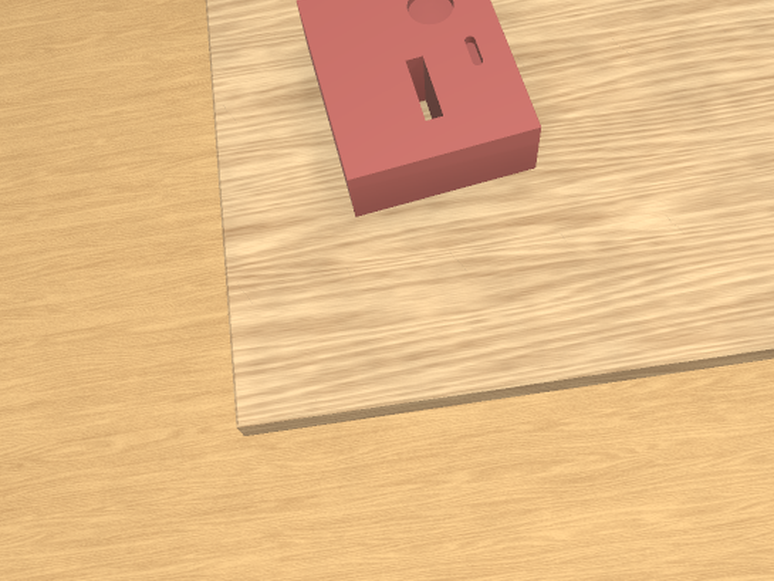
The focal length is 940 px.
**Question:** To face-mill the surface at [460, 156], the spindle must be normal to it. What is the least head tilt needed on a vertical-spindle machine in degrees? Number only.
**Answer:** 89

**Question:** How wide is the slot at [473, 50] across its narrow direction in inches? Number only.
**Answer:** 0.3

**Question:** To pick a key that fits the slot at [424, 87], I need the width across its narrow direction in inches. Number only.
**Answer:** 0.5

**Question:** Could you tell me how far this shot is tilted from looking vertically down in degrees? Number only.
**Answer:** 22

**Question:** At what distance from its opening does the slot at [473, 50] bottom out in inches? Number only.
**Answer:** 0.3

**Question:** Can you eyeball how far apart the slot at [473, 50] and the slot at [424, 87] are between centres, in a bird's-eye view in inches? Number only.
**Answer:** 1.8

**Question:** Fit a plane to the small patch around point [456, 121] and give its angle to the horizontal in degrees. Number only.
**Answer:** 0

